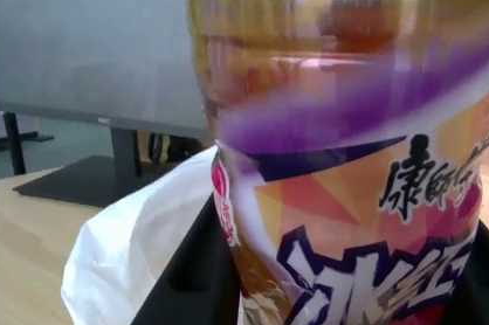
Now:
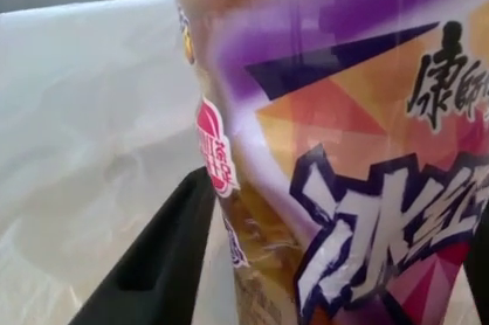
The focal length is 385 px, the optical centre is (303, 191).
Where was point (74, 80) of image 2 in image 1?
[186, 182]
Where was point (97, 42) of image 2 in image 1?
[195, 170]
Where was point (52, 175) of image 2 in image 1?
[169, 214]
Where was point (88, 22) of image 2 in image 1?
[194, 165]
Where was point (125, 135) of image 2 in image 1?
[193, 199]
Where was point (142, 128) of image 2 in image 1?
[199, 197]
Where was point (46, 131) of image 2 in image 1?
[175, 199]
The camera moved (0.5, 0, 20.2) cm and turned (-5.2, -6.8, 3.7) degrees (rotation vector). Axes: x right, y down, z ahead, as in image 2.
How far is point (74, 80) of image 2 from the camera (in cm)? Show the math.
In image 1: (186, 182)
Lens distortion: small
With the camera's turn undone = (186, 182) rotated by (5.2, 6.8, -3.7) degrees = (232, 154)
Shift in x = 232 − 74 = 158 px
Pixels from centre = 232 − 303 = -71 px
Depth = (focal length × move right − pixels from centre × move ahead) / shift = (385 × 0.5 − (-71) × 20.2) / 158 = (192.5 − (-1434.2)) / 158 = 1626.7 / 158 = 10.3 cm
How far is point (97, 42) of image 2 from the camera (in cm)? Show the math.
In image 1: (195, 170)
Lens distortion: small
With the camera's turn undone = (195, 170) rotated by (5.2, 6.8, -3.7) degrees = (240, 141)
Shift in x = 240 − 97 = 143 px
Pixels from centre = 240 − 303 = -63 px
Depth = (focal length × move right − pixels from centre × move ahead) / shift = (385 × 0.5 − (-63) × 20.2) / 143 = (192.5 − (-1272.6)) / 143 = 1465.1 / 143 = 10.2 cm
